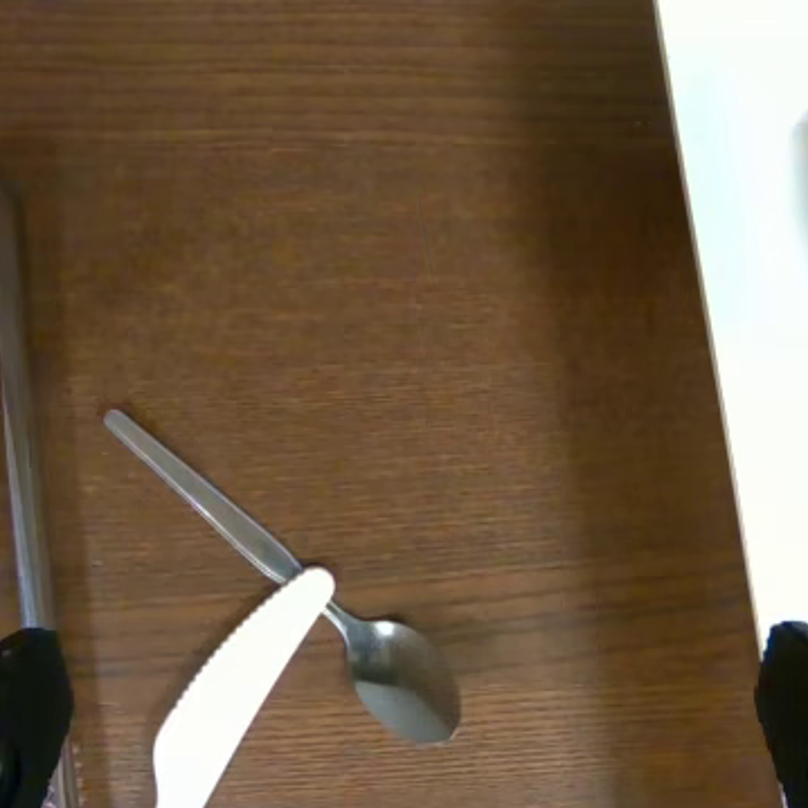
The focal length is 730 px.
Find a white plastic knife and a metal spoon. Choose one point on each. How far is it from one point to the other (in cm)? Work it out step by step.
White plastic knife: at (214, 712), depth ≈ 21.7 cm
Metal spoon: at (404, 678), depth ≈ 21.2 cm
Difference across the image ≈ 5.8 cm
Depth difference = 21.7 − 21.2 = 0.5 cm
Distance = √(difference across the image² + depth difference²) = √(5.8² + 0.5²) = 5.8 cm
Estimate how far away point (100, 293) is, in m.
0.230
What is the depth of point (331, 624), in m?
0.224
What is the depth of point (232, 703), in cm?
21.8
